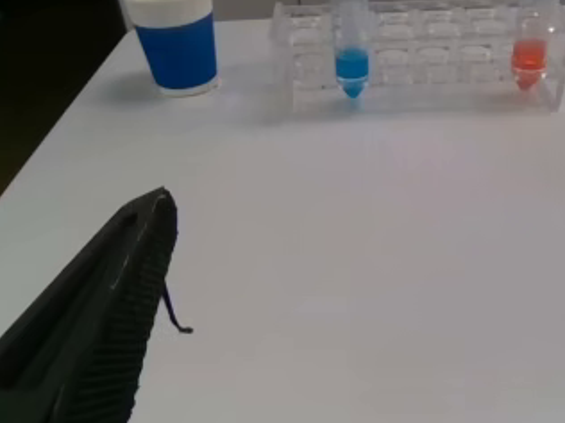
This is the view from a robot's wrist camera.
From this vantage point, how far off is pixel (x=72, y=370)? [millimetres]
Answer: 77
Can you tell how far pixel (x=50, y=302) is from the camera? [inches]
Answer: 3.4
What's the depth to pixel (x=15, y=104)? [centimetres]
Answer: 240.6
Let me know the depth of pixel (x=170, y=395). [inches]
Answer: 11.7
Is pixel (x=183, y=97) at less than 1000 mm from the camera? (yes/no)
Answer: yes
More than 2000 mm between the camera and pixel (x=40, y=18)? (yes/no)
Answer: yes
